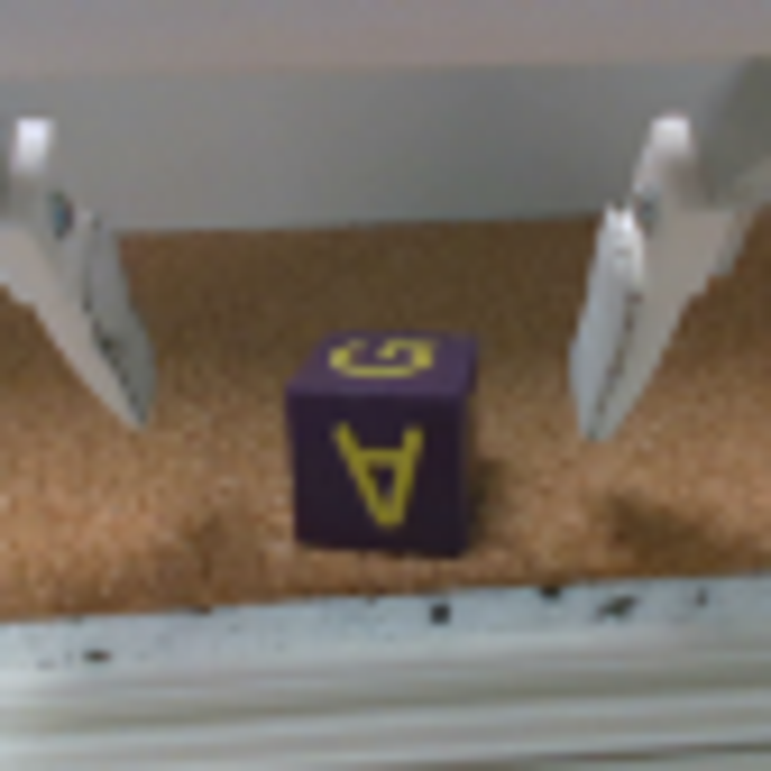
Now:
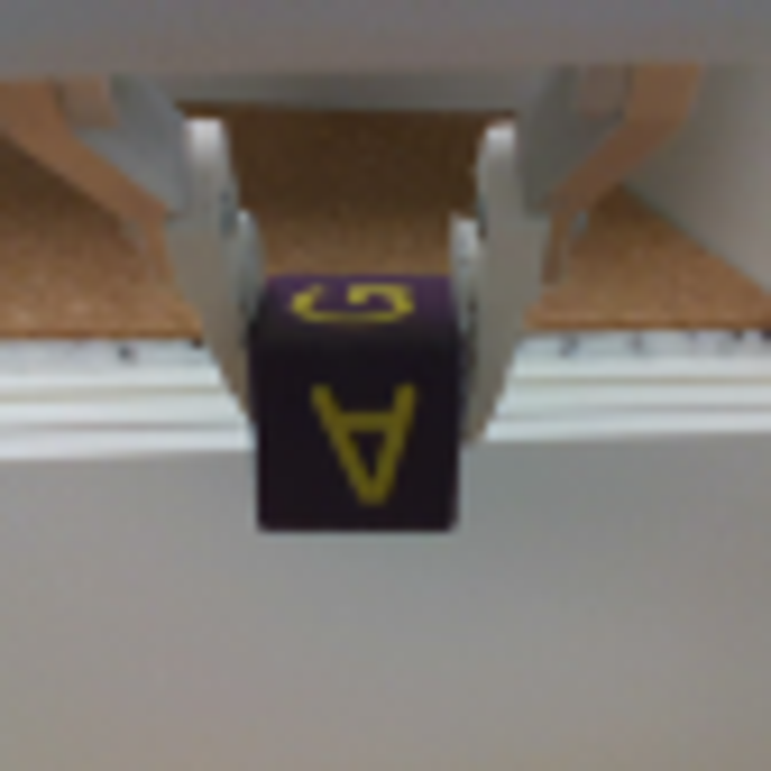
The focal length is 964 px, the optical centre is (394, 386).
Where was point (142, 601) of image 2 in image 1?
out of view
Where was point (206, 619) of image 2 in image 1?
out of view
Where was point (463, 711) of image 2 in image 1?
out of view
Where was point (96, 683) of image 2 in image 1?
out of view
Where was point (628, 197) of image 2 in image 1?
out of view
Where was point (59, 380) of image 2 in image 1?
[356, 664]
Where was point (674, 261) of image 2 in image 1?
out of view
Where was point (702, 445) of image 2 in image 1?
out of view
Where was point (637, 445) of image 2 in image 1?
out of view
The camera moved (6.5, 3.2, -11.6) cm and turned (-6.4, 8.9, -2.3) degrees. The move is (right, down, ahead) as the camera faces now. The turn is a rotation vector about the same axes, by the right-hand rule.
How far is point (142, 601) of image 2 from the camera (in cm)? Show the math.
In image 1: out of view, so can't triangulate
Depth by eye ≈ 26.5 cm
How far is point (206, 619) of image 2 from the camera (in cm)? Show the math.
In image 1: out of view, so can't triangulate
Depth by eye ≈ 26.6 cm
